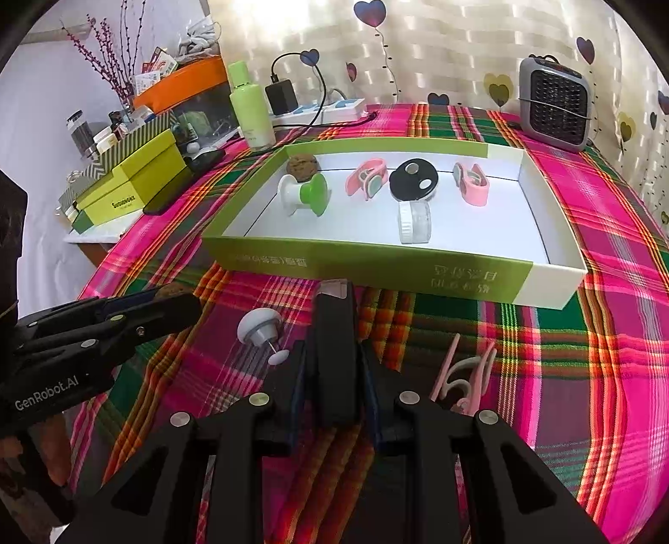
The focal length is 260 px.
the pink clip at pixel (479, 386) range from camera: 8.9 cm
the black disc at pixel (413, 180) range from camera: 19.2 cm
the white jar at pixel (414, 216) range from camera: 15.1 cm
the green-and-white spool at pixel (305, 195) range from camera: 19.8 cm
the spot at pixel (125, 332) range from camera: 8.5 cm
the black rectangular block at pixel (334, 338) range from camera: 10.8 cm
